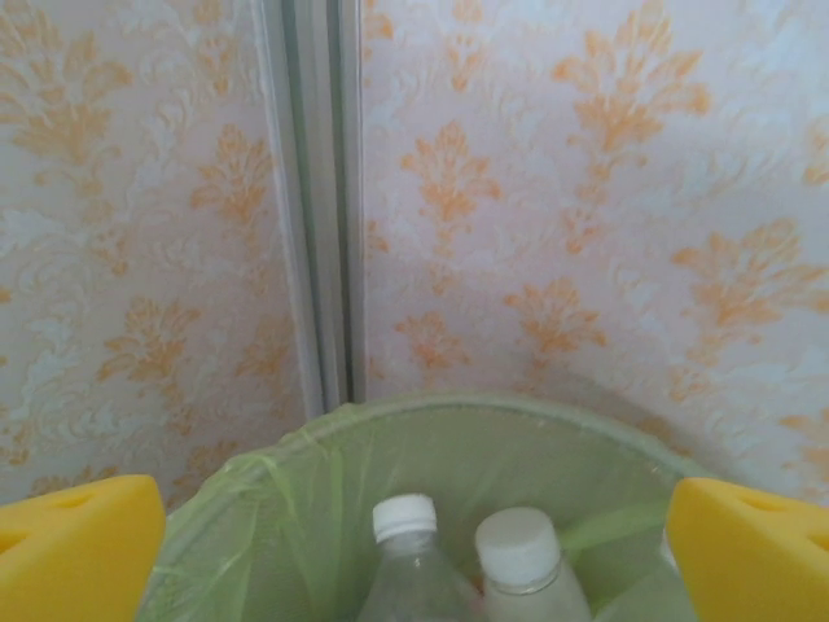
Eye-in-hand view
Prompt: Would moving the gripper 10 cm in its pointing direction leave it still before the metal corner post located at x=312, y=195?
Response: yes

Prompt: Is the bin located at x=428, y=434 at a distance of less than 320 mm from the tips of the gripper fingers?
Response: yes

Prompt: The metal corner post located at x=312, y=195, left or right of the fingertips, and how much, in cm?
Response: 5.7 cm to the left

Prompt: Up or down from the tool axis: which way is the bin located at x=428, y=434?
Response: down

